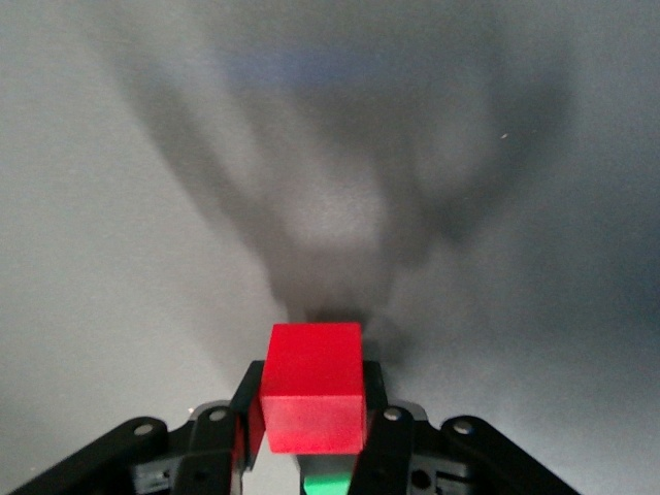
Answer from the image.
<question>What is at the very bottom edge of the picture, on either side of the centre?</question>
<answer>The black jointed arms of a gripper are there, with round metal fasteners on them.</answer>
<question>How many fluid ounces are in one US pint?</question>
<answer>There are 16 US fluid ounces in one US pint.</answer>
<question>the depth at the spot at (578,51) (cm)?</question>
<answer>11.4</answer>
<question>How far is the spot at (487,305) from me, looking through this camera (cm)?</question>
<answer>16.9</answer>
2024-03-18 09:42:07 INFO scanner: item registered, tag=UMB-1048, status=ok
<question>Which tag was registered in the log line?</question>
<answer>UMB-1048</answer>
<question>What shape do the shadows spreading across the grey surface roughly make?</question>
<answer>A branching, V-like shape</answer>
<question>Please report the distance between the lens and the red cube near (315,387). (Unit: cm)</question>
<answer>12.8</answer>
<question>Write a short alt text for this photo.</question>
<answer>A black robotic gripper holds a red cube above a plain grey surface, with soft shadows cast behind it.</answer>
